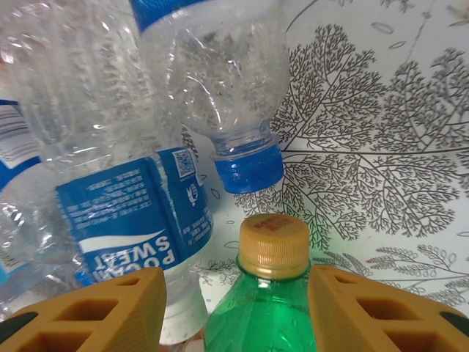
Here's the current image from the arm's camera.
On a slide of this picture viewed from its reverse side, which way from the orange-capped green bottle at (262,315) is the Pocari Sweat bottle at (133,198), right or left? Right.
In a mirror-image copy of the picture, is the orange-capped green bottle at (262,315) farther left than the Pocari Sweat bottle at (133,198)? Yes.
